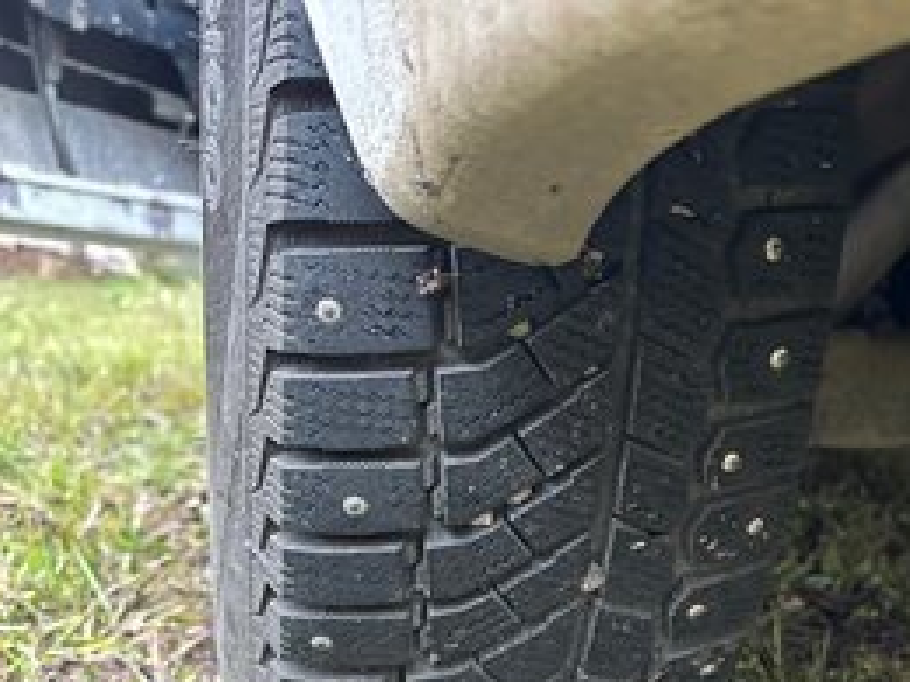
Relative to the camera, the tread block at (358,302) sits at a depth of 67.6 cm.
